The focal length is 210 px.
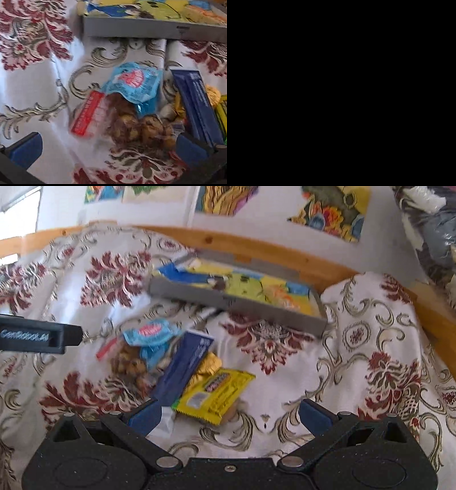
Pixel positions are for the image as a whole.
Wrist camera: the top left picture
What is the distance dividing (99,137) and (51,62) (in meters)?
0.13

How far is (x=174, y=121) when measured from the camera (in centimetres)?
24.4

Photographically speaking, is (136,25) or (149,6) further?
(149,6)

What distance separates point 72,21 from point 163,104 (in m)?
0.21

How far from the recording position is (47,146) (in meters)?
0.20

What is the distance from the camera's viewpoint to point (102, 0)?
49.3cm

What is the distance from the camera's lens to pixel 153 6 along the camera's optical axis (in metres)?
0.49

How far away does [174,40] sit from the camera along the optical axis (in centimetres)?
35.5

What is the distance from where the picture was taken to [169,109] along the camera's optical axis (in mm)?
256

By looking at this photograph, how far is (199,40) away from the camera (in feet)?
1.16

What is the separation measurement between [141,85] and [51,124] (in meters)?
0.12

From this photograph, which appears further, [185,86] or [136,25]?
[136,25]

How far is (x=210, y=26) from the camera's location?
0.33m

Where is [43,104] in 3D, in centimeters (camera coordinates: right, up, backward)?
(-8.5, -1.6, -24.4)

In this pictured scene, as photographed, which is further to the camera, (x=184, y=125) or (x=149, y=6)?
(x=149, y=6)

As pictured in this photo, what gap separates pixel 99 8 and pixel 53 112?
11.82 inches

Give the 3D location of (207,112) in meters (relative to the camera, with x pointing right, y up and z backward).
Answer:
(0.110, -0.025, -0.227)
